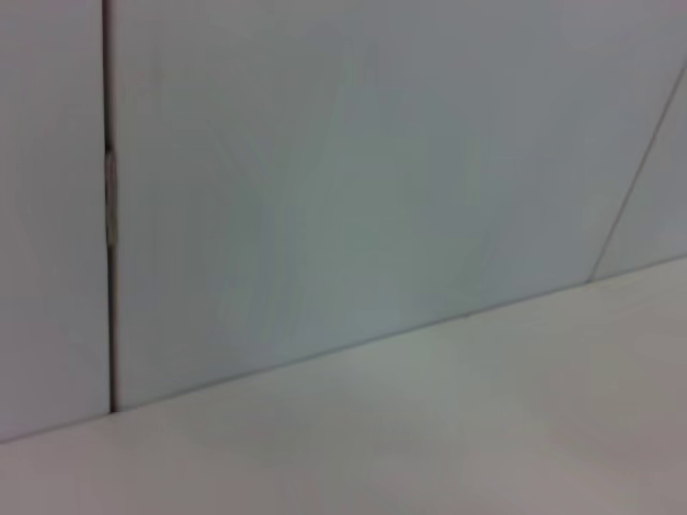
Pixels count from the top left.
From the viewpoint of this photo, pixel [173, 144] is 28.0 cm away.
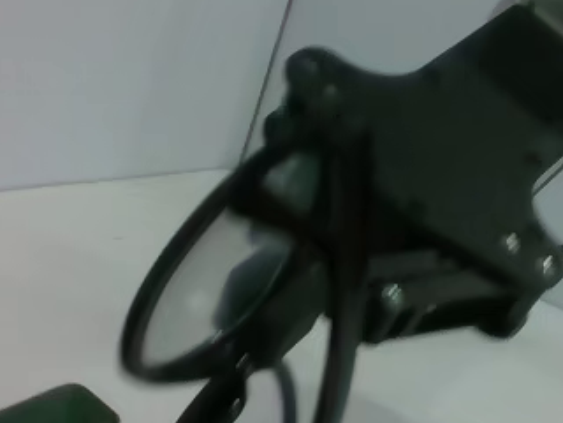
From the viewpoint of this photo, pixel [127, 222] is 71.1 cm away.
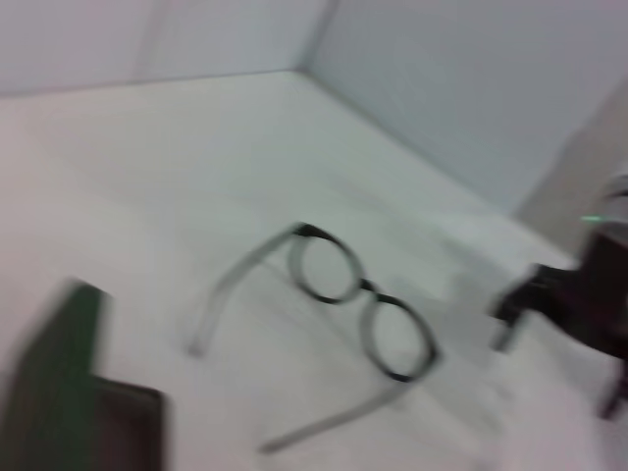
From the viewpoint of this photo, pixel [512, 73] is 81.1 cm away.
